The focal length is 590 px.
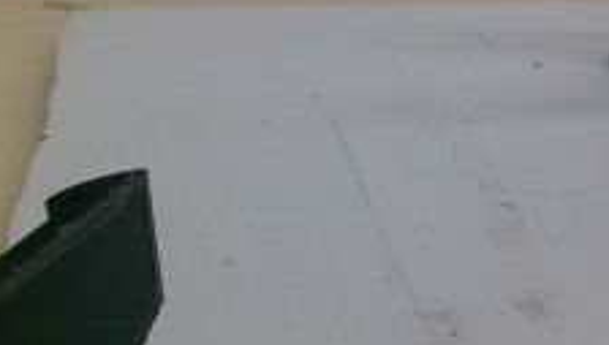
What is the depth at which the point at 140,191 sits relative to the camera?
3.28 inches

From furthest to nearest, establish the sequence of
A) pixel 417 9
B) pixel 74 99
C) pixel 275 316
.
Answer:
pixel 417 9 → pixel 74 99 → pixel 275 316

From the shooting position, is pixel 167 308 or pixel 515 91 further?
pixel 515 91

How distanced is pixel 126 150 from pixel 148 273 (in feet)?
0.65

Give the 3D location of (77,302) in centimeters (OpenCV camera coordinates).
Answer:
(-2.5, 1.4, 6.9)

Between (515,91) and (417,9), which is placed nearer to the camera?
(515,91)

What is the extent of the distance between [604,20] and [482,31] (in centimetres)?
11.1

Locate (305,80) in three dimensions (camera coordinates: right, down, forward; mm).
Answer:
(2, -51, 328)

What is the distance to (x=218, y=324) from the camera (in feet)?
0.67

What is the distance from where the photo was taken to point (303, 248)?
23.1 centimetres

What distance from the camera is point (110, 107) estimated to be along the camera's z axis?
0.985ft

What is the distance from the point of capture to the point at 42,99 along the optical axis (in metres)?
0.34

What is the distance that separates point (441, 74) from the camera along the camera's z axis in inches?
13.41

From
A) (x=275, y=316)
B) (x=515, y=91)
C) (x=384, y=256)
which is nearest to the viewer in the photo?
(x=275, y=316)

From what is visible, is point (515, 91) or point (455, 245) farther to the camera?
point (515, 91)

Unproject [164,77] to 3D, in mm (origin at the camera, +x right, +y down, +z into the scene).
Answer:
(-73, -51, 325)

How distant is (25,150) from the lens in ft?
0.99

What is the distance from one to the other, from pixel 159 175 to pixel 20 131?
0.316ft

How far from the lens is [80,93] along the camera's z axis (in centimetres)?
31.0

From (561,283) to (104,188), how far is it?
19.1 cm

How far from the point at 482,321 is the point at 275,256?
0.08m

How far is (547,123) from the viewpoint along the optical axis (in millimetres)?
305

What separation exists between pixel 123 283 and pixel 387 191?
19.0 cm
